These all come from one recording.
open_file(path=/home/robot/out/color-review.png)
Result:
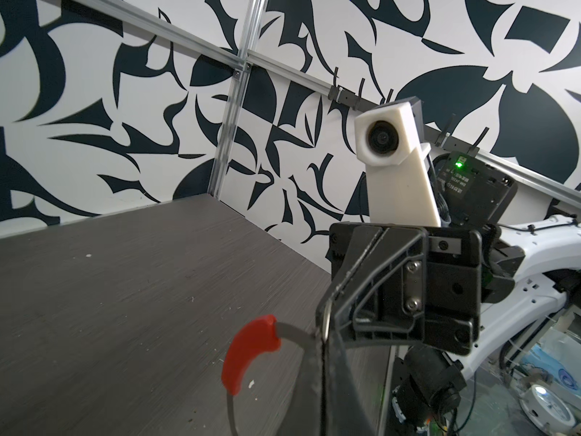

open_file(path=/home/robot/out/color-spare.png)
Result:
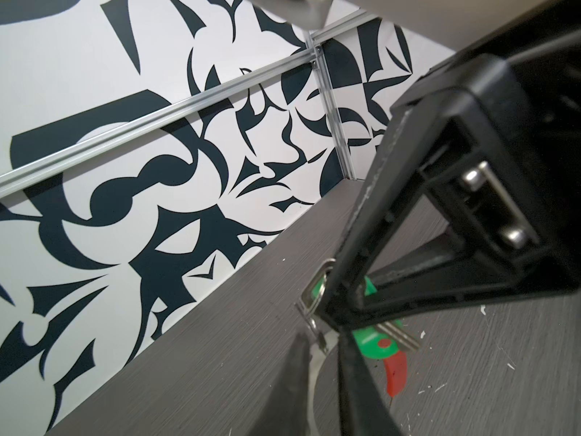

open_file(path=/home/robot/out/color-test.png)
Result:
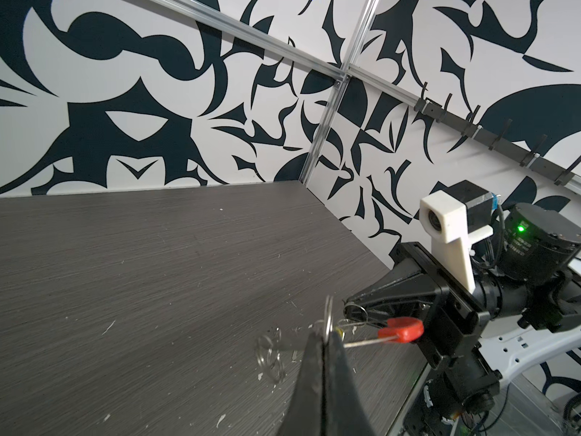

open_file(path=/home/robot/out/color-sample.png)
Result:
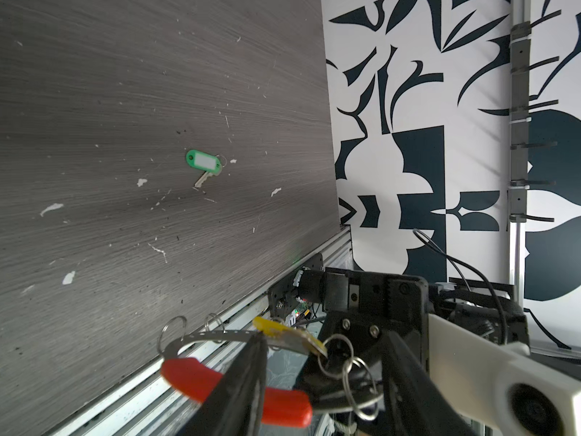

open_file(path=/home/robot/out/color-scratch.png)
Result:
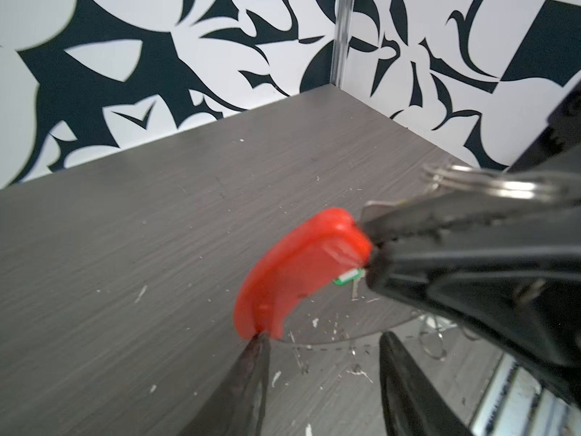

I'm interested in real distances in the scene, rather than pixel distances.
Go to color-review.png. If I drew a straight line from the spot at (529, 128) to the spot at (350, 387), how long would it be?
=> roughly 70.6 centimetres
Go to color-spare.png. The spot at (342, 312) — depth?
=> roughly 9.7 centimetres
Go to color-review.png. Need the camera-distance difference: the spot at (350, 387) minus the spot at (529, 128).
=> roughly -40.9 centimetres
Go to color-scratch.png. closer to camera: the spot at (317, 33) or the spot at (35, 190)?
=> the spot at (35, 190)
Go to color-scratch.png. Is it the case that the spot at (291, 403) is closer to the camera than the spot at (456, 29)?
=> yes
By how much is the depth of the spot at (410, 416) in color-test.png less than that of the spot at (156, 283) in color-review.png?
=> 9.5 centimetres
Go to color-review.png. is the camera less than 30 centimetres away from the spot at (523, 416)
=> no
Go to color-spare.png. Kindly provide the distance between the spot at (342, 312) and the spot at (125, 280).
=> roughly 66.4 centimetres
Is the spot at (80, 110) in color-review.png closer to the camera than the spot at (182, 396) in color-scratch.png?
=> no
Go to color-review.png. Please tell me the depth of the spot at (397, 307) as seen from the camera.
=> roughly 13.2 centimetres
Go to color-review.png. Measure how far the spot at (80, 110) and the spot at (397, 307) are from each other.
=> roughly 67.0 centimetres
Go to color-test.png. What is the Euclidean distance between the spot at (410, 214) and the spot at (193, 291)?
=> roughly 65.0 centimetres
